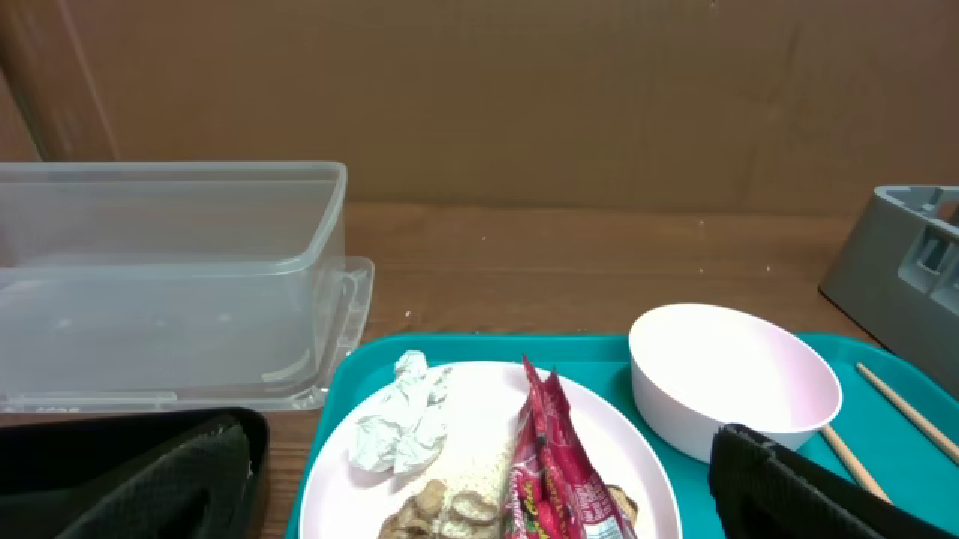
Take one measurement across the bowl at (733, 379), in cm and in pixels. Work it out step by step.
Physical size ≈ 11.9 cm
Opposite edges: (634, 392), (825, 363)
Size in pixels = sqrt((825 - 634)^2 + (392 - 363)^2) = 193 px
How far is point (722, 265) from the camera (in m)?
0.50
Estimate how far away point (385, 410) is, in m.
0.27
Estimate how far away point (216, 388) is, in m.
0.32
